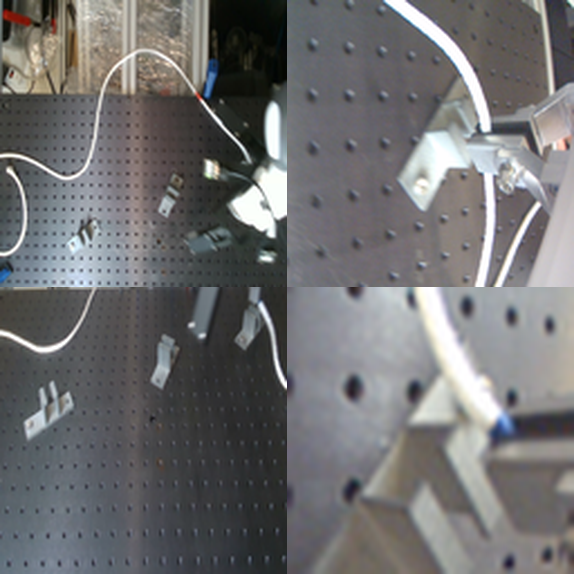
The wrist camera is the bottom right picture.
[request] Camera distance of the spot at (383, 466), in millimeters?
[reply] Around 185 mm.
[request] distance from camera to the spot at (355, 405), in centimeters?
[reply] Around 18.3 cm.
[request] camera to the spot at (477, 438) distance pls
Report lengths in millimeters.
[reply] Around 212 mm.
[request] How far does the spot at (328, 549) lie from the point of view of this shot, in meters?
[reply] Around 0.173 m.
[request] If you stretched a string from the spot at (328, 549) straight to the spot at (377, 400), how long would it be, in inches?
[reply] Around 1.6 in.
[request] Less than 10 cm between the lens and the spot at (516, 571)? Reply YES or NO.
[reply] NO.
